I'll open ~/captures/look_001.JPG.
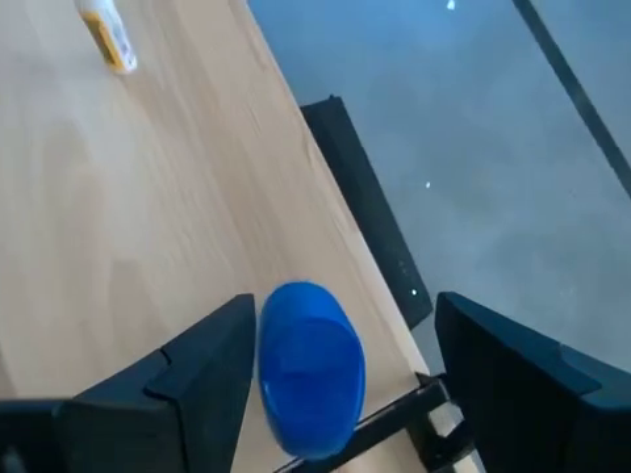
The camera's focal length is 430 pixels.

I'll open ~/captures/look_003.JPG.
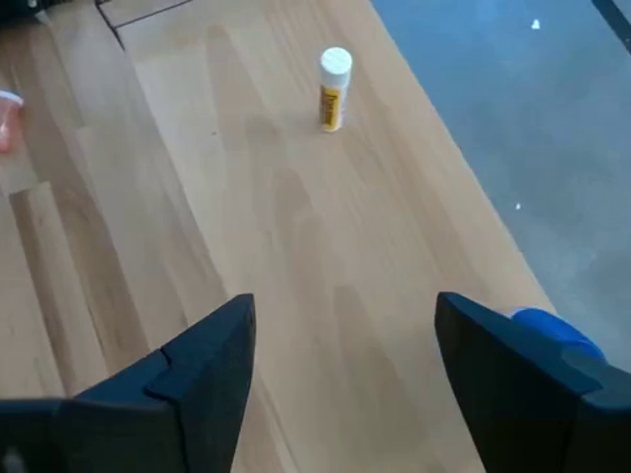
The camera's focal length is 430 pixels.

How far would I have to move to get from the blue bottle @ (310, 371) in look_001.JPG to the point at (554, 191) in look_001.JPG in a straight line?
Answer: I'd say 153.0 centimeters.
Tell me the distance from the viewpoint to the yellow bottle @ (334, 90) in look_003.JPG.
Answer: It's 26.3 centimeters away.
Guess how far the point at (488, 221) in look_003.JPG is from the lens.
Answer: I'd estimate 30.0 centimeters.
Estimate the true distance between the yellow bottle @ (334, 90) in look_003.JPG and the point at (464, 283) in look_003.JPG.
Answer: Approximately 15.3 centimeters.
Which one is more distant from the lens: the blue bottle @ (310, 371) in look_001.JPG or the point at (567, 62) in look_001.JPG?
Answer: It's the point at (567, 62) in look_001.JPG.
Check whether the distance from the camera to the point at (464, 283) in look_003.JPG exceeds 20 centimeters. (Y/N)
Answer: Y
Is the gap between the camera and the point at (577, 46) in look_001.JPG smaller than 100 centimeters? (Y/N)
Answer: N
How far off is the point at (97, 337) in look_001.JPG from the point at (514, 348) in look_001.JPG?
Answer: My estimate is 21.7 centimeters.
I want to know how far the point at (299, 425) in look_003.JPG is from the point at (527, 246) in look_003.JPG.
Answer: 123.1 centimeters
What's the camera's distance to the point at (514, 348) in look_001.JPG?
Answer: Approximately 7.4 centimeters.
